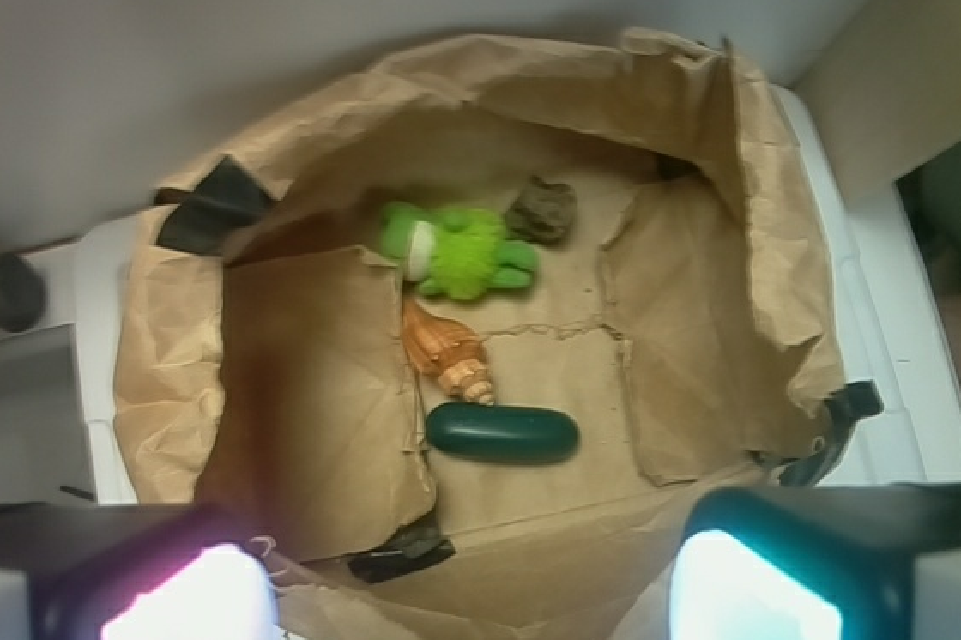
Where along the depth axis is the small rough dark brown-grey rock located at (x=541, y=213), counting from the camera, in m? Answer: 0.269 m
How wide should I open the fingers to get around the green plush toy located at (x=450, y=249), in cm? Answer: 4.4 cm
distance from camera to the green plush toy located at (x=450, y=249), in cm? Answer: 26.4 cm
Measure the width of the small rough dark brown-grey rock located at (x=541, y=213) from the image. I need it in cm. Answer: 3.1 cm
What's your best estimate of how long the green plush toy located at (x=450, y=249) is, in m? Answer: 0.074 m
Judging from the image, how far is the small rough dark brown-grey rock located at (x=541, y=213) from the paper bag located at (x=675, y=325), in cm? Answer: 8.9 cm
